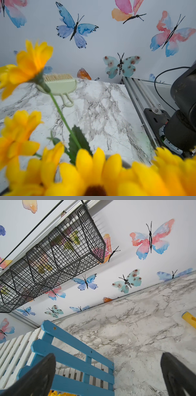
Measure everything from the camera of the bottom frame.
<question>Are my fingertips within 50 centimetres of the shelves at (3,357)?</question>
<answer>Yes.</answer>
